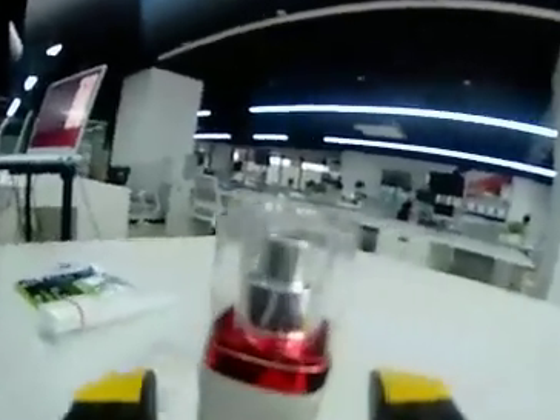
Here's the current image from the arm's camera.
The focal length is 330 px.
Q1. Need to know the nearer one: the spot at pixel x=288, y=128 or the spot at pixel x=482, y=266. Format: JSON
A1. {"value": "spot at pixel x=482, y=266"}

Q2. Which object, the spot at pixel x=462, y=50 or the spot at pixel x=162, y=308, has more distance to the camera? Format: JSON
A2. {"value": "spot at pixel x=462, y=50"}

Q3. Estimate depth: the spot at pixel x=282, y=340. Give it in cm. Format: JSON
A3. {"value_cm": 8}

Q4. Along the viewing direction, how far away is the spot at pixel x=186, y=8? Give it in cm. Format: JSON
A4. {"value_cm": 305}

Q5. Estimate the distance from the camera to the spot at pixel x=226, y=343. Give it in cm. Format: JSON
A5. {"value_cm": 8}

